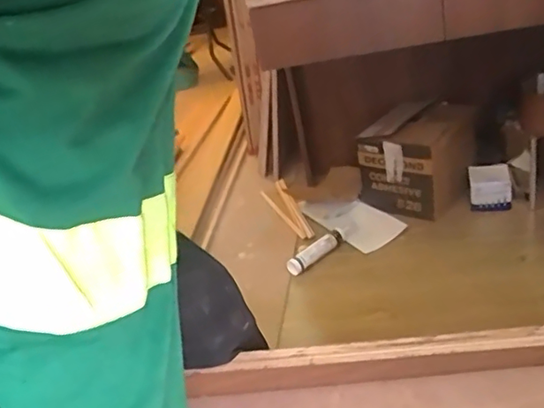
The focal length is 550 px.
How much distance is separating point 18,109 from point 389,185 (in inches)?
62.61

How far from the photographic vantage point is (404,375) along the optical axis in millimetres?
686

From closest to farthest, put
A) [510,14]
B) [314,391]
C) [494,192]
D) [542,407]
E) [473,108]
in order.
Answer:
1. [542,407]
2. [314,391]
3. [510,14]
4. [494,192]
5. [473,108]

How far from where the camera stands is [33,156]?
20.9cm

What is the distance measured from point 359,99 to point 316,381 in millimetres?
1329

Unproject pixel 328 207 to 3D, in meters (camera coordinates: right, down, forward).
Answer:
(0.198, 0.015, 1.890)

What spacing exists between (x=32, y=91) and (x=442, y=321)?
4.105 ft

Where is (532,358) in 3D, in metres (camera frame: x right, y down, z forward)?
(0.322, 0.190, 0.639)

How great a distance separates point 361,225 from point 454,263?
333 millimetres

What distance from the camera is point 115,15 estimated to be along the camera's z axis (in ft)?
0.679

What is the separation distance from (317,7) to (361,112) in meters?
0.561

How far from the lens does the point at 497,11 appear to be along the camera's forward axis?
4.184 ft

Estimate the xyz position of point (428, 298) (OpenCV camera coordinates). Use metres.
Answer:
(0.411, 0.249, 1.390)

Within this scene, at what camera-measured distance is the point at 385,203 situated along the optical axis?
1747mm

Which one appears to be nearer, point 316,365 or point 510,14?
point 316,365

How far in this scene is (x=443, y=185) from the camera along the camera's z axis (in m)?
1.636

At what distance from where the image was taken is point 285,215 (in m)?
1.881

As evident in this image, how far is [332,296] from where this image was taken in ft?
4.926

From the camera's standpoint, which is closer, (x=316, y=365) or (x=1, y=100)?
(x=1, y=100)

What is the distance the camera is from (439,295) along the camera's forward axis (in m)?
1.397

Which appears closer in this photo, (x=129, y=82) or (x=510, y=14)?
(x=129, y=82)

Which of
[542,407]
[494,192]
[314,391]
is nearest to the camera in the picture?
[542,407]
